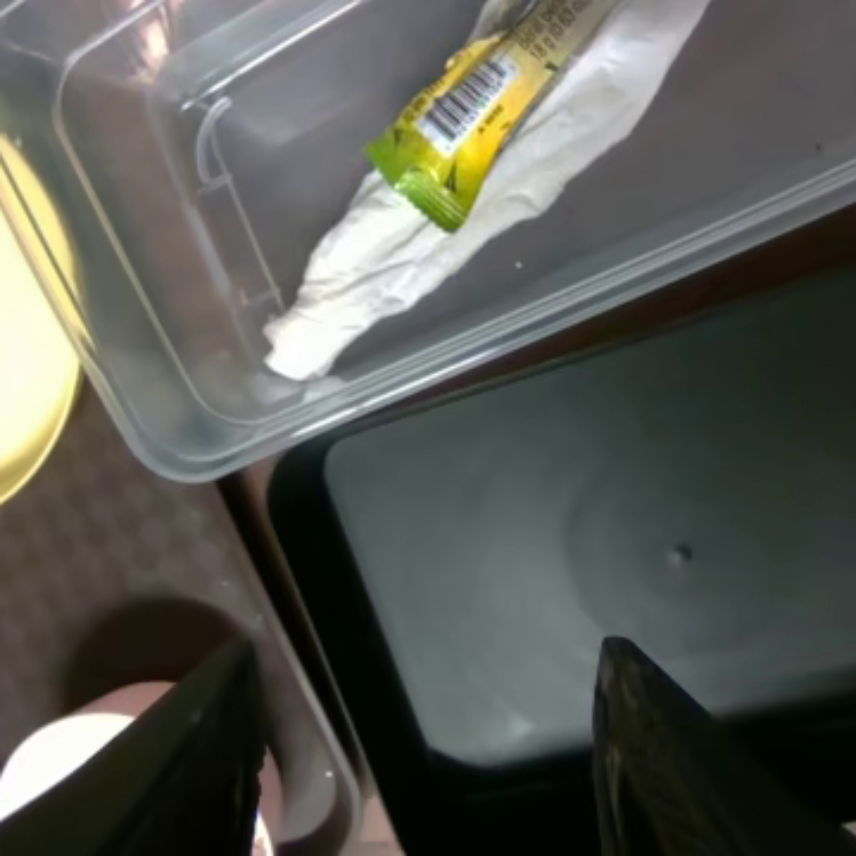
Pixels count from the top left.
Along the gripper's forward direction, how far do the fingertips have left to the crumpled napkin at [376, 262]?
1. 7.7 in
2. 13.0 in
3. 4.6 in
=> 1
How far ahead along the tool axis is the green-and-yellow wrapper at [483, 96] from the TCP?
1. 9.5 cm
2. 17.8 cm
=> 2
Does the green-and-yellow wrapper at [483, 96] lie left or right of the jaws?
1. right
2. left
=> 1
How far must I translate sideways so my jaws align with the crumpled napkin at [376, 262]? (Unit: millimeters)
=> 16 mm left.
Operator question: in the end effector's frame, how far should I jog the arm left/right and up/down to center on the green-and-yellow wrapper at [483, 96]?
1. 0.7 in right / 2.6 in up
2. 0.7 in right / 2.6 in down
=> 1
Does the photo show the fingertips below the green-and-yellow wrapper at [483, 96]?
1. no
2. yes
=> 2
